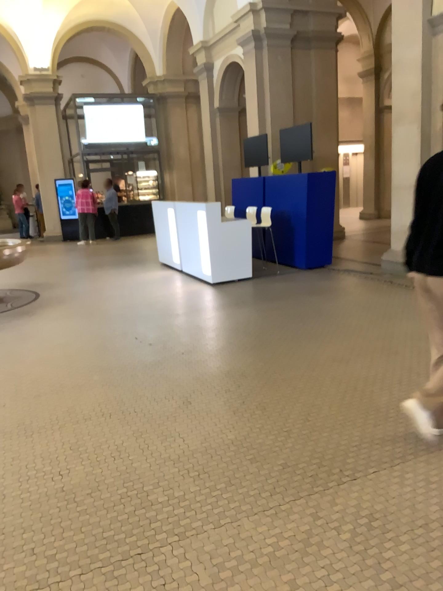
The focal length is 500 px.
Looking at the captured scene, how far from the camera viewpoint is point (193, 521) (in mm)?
2141

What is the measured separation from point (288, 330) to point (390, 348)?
1.01 meters

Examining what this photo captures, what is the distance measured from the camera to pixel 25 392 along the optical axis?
12.0 feet

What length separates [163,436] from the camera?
9.46 ft

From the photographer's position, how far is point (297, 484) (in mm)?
2352

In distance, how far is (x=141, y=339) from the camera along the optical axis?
4734 millimetres

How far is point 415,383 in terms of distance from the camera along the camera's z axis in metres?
3.37

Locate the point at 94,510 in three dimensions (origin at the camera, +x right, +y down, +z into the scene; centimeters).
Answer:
(-58, 99, 226)

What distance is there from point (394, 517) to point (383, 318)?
2935 mm

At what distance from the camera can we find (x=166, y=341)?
463 cm

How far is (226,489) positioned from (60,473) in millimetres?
889

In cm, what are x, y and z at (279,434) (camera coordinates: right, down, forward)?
(32, 80, 283)

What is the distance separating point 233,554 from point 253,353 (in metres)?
2.31

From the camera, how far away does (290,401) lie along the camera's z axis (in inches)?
127

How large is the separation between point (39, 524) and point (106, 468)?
0.45 metres

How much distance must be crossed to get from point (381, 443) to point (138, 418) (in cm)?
146

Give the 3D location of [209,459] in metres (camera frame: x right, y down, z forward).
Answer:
(-0.07, 0.87, 2.61)

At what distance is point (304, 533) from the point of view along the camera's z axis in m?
2.03
